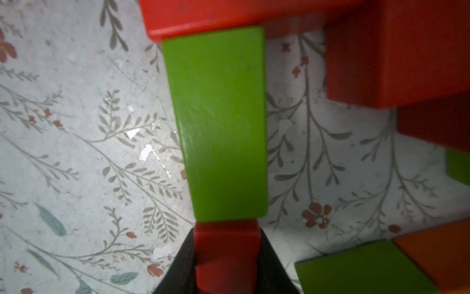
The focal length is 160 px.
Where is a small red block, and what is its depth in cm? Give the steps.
Location: (227, 237)
Opposite edges: (196, 256), (257, 256)
Span in the image = 257 - 196 = 61 px
Physical span ~ 2.6 cm
Distance from the camera = focal length * physical span / span in the image = 160 * 2.6 / 61 = 6.8 cm
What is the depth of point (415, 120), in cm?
7.2
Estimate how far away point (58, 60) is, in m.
0.076
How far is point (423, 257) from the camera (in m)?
0.091
